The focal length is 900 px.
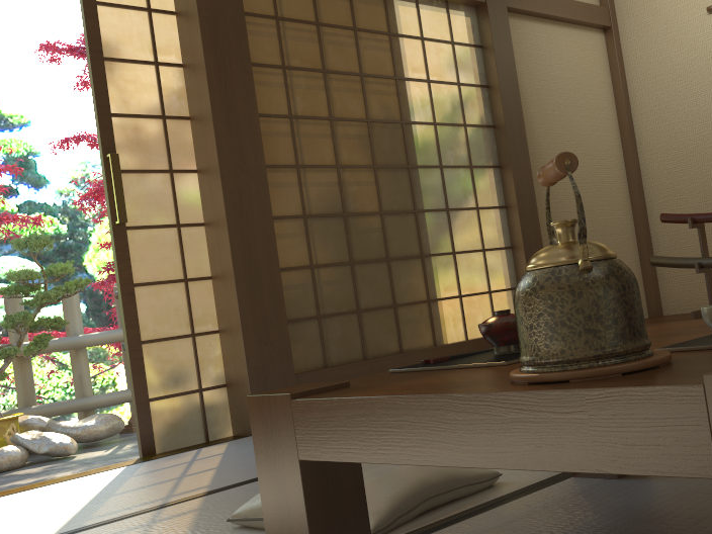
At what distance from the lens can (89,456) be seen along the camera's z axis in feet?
16.6

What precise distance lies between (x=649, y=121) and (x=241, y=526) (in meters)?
4.96

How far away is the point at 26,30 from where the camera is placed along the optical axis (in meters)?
10.1

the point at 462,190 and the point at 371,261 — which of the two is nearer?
the point at 371,261

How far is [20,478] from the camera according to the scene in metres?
4.54

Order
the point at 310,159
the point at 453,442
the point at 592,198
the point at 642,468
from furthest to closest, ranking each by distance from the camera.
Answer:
1. the point at 592,198
2. the point at 310,159
3. the point at 453,442
4. the point at 642,468

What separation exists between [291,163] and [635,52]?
311cm

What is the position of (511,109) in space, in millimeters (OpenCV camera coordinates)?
(950, -963, 5443)

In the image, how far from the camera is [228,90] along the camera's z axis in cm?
414

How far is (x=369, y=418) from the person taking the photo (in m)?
1.33

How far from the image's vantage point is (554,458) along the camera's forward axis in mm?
1076

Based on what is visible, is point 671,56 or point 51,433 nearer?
point 51,433

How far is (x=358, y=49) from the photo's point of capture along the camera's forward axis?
4.81 m

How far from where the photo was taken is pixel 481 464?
3.83 ft

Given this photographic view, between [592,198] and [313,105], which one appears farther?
[592,198]

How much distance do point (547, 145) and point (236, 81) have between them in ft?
7.86

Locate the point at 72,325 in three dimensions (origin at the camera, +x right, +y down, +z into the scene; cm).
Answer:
(-199, 41, 642)

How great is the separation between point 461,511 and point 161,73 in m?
2.85

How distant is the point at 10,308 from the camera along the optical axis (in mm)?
6164

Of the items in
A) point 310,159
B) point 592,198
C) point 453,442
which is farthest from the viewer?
point 592,198

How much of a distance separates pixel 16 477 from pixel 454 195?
276 cm

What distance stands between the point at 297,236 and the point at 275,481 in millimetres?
2915

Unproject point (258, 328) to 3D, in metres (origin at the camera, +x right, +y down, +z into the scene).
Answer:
(-0.44, 0.28, 4.07)
